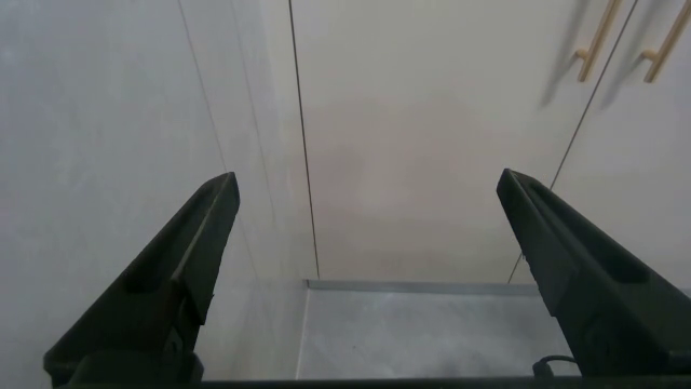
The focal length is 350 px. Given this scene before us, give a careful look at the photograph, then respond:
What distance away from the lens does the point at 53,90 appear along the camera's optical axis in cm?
14.0

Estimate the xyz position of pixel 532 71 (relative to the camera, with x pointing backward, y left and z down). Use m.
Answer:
(-0.450, -0.245, -0.163)

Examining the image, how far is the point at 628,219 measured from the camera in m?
0.624

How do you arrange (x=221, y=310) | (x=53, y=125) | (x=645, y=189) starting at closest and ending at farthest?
(x=53, y=125)
(x=221, y=310)
(x=645, y=189)

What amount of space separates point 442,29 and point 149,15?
33.4 cm

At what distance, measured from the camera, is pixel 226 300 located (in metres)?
0.322

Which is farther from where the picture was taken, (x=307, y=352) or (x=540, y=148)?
(x=307, y=352)

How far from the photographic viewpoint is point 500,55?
0.438 meters

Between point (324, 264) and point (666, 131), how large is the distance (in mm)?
600

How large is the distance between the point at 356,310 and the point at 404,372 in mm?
159

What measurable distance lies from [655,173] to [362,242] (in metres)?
0.494

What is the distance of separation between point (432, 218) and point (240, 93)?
40.6cm

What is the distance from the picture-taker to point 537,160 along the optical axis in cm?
54.1

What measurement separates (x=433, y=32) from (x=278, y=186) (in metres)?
0.290

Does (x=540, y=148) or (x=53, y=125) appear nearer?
(x=53, y=125)

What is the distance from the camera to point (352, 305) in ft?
2.587

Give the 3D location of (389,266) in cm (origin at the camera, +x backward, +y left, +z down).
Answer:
(-72.9, -9.5, 14.1)

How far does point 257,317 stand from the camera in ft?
1.359

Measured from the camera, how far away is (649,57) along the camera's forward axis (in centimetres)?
42.3

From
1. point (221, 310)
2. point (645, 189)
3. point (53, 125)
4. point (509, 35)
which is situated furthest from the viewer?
point (645, 189)

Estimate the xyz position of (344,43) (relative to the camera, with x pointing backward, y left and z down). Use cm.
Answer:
(-44.0, -0.2, -19.4)

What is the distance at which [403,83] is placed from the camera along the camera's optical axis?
468mm

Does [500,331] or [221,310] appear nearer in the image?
[221,310]
